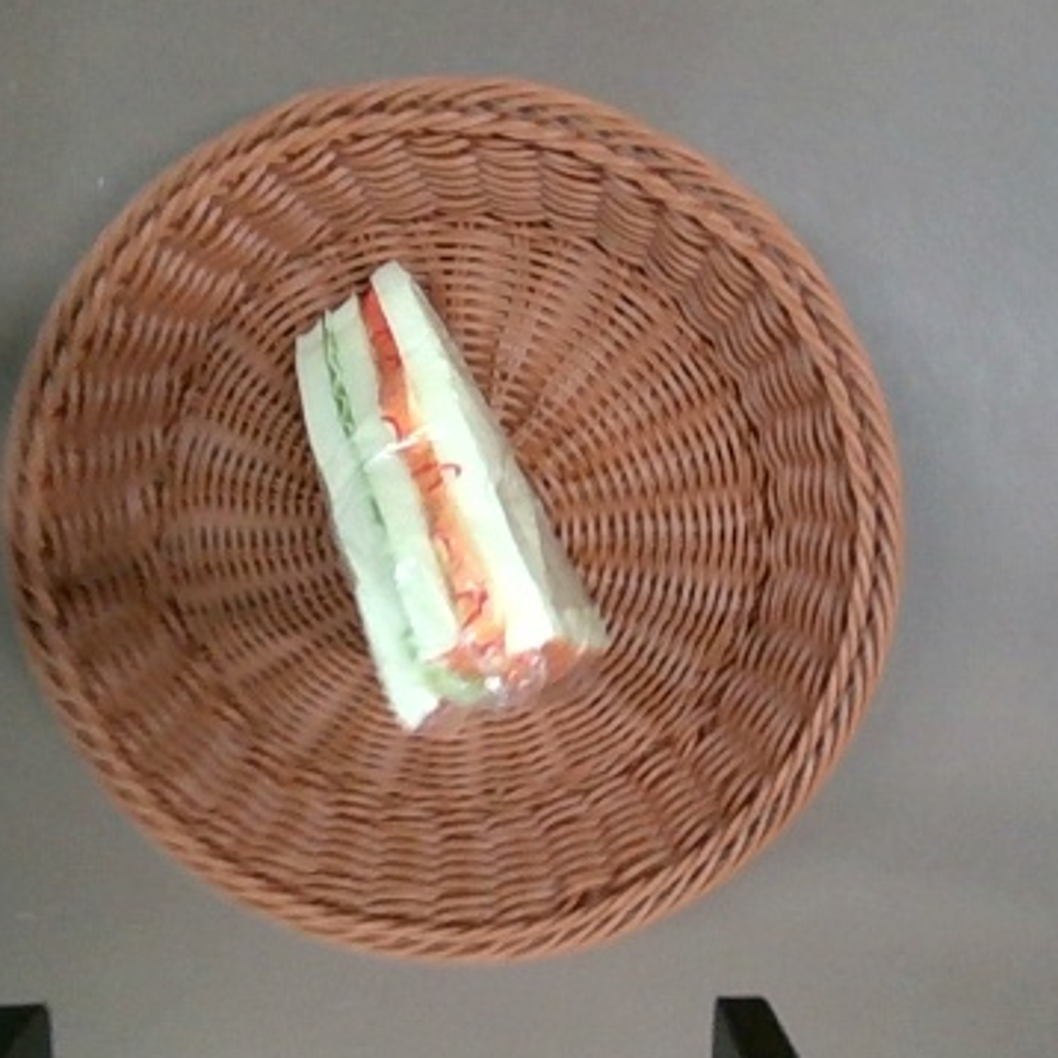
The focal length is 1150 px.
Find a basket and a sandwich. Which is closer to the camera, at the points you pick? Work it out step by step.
Basket: pixel (161, 432), depth ≈ 40.5 cm
Sandwich: pixel (435, 509), depth ≈ 32.2 cm
Compare the depths: 32.2 < 40.5
Closer to the camera: sandwich
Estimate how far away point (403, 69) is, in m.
0.392
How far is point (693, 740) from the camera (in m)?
0.423
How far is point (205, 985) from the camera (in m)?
0.470
